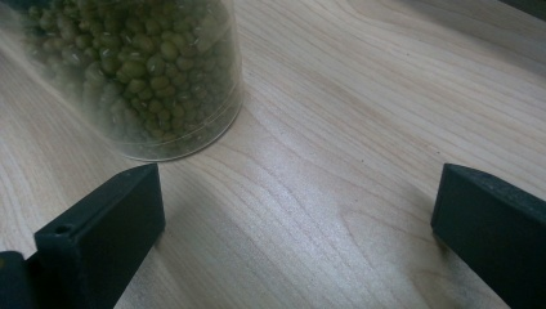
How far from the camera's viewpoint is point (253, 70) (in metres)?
0.142

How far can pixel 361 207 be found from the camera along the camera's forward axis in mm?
109

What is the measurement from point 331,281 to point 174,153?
0.255 ft

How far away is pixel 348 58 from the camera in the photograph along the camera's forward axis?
0.475 feet

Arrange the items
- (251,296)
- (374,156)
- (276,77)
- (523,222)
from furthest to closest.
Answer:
(276,77) → (374,156) → (251,296) → (523,222)

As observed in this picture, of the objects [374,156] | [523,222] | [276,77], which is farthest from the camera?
[276,77]

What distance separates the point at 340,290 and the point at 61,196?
116mm

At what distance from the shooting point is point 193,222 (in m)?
0.107

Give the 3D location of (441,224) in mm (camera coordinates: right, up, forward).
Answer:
(51, -21, 84)

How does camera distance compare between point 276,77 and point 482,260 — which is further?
point 276,77

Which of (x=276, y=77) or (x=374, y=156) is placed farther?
(x=276, y=77)

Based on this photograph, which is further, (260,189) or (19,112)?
(19,112)

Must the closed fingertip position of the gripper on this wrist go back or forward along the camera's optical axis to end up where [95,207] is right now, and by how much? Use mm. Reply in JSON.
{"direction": "back", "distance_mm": 50}

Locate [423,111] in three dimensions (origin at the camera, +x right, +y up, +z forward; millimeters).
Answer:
(70, 20, 129)

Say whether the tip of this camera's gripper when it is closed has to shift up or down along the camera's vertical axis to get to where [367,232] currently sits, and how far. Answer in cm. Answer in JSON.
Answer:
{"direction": "down", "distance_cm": 2.2}

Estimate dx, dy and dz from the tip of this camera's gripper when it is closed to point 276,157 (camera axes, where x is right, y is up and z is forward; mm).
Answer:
(-7, 5, 6)

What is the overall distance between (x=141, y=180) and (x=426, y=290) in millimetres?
99

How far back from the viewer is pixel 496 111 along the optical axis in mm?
129

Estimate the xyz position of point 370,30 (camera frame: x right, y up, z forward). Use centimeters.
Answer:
(5.4, 6.9, 15.4)

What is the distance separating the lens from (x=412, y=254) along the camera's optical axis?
101 mm

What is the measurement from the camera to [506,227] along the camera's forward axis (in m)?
0.061

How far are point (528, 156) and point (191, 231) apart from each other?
14.3 cm

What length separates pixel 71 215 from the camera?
60 mm

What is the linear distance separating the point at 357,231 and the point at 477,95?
0.092 m

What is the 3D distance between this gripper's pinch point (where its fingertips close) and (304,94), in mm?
42

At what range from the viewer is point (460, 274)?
89mm

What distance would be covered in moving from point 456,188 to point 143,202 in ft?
0.280
